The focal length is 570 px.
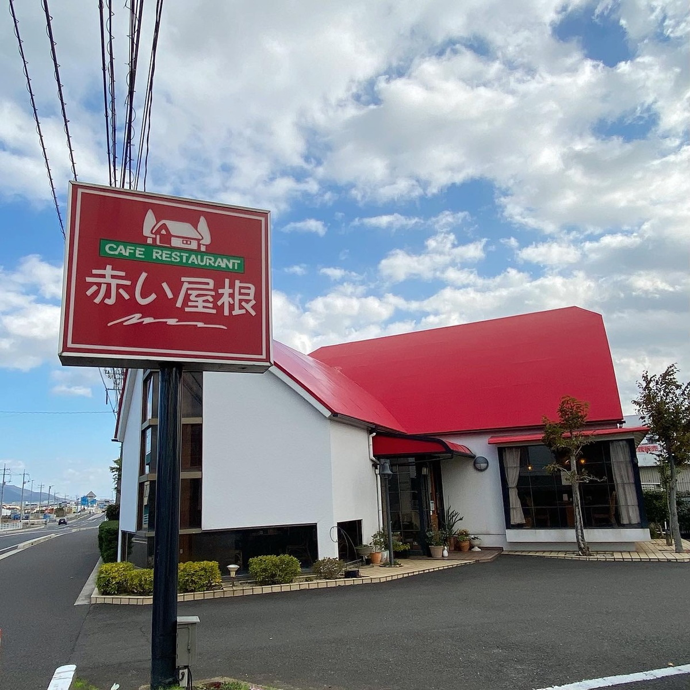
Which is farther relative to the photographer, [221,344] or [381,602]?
[381,602]

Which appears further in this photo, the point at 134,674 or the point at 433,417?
the point at 433,417

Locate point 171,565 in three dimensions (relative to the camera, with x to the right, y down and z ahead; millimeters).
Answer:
(-1664, 2116, 5434)

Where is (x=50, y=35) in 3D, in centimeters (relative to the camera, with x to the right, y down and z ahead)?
(-285, -300, 548)

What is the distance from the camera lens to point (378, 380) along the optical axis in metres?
21.2

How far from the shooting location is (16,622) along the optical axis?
9414 mm

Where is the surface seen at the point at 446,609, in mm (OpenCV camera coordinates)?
(1546, 4033, 8625)

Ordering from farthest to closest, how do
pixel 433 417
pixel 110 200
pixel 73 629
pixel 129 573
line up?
pixel 433 417
pixel 129 573
pixel 73 629
pixel 110 200

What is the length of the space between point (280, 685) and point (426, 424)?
13.4 metres

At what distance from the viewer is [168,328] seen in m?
5.88

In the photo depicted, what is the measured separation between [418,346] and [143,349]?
57.8ft

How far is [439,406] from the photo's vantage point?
1891 cm

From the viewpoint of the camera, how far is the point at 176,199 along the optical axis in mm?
6289

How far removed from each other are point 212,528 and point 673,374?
12179mm

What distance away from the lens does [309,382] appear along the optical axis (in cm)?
1424

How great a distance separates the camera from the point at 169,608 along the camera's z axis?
5316 mm

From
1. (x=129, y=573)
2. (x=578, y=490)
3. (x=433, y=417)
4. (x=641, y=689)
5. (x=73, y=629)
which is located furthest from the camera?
(x=433, y=417)

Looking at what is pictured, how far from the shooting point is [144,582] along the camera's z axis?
10.9m

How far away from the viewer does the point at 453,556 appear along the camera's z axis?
15039 mm

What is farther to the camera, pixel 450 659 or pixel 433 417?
pixel 433 417

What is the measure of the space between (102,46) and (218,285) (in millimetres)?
2661

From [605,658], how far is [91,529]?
5227 cm

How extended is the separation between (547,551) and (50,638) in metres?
12.3
